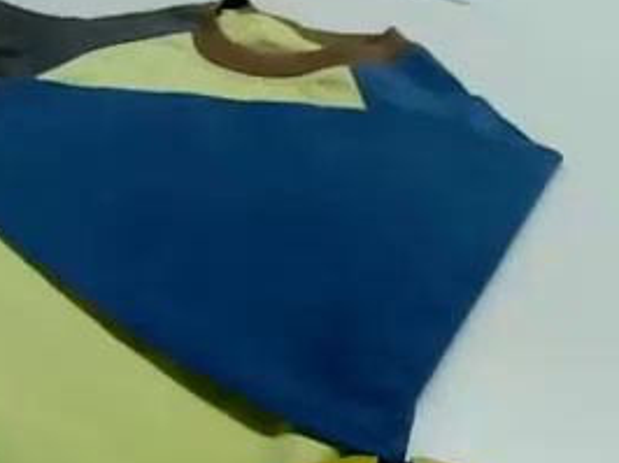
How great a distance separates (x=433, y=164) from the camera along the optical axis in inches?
7.27

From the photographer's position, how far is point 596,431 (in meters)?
0.119

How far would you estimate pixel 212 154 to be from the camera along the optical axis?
195 millimetres

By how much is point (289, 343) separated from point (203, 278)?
1.47 inches

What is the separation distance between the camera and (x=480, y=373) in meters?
0.137

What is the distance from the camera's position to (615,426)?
4.69 inches

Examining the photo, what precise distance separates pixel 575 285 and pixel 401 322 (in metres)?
0.067

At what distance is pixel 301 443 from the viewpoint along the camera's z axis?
0.124m

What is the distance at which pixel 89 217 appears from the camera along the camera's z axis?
181mm

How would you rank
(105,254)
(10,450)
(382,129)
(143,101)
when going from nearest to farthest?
1. (10,450)
2. (105,254)
3. (382,129)
4. (143,101)

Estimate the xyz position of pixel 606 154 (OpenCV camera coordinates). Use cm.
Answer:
(13.6, -3.6, 19.7)

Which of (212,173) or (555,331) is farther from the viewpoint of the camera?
(212,173)

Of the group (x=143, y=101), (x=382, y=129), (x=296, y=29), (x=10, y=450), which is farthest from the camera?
(x=296, y=29)

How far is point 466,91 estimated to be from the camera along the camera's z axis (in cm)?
21.8

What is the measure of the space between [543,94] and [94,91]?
237mm

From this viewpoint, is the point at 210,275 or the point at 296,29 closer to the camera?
the point at 210,275

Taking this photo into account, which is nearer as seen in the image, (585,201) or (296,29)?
(585,201)

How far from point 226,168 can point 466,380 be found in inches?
4.55

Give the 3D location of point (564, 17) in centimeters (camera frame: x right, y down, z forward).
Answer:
(17.7, -15.5, 29.5)

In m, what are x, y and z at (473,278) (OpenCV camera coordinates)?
(0.052, 0.015, 0.151)

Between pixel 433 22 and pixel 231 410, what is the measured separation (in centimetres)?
25.9

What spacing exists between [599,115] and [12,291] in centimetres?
28.1

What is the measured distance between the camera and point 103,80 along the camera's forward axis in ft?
0.836
